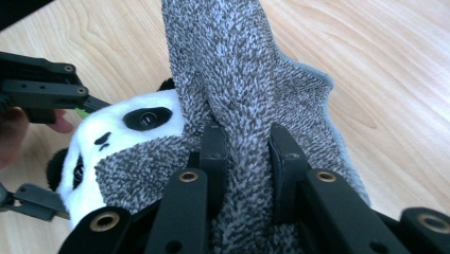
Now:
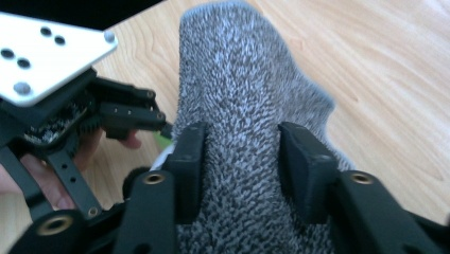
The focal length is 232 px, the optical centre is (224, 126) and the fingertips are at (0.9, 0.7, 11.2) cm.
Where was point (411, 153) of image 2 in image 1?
[347, 106]
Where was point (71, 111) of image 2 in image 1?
out of view
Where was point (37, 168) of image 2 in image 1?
out of view
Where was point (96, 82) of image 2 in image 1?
out of view
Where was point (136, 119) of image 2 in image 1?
[52, 95]
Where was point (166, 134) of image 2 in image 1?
[88, 109]
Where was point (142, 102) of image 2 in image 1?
[62, 77]
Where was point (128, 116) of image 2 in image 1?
[42, 93]
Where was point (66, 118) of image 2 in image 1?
out of view
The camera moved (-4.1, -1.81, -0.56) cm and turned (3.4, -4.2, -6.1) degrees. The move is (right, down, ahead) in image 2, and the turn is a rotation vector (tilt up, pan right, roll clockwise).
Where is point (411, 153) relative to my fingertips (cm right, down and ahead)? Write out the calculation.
Match in image 1: (347, 106)
Lens distortion: small
With the camera's turn undone = (347, 106) rotated by (-3.4, 4.2, 6.1) degrees = (370, 134)
Disparity in x = 370 − 411 = -41 px
Pixels from centre = 370 − 224 = 146 px
Depth = (focal length × move right − pixels from centre × move ahead) / disparity = (232 × (-4.1) − 146 × (-0.56)) / (-41) = (-951.2 − (-81.76)) / (-41) = -869.44 / (-41) = 21.2 cm
Right of the camera ≈ 17.3 cm
Down from the camera ≈ 2.5 cm
Offset = (right, down, depth) − fingertips = (17.3, 2.5, 21.2) − (0.9, 0.7, 11.2) = (16.4, 1.8, 10.0) cm
Between the fingers? no
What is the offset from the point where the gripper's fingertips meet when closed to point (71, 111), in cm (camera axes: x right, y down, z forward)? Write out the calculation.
Match in image 1: out of view, so can't triangulate
Depth by eye ≈ 14.1 cm
Right of the camera = (x − centre x) × depth / focal length = (71 − 224) × 14.1 / 232 = -9.3 cm
Down from the camera = (y − centre y) × depth / focal length = (111 − 126) × 14.1 / 232 = -0.9 cm
Offset = (right, down, depth) − fingertips = (-9.3, -0.9, 14.1) − (0.9, 0.7, 11.2) = (-10.2, -1.6, 2.9) cm
Between the fingers? no
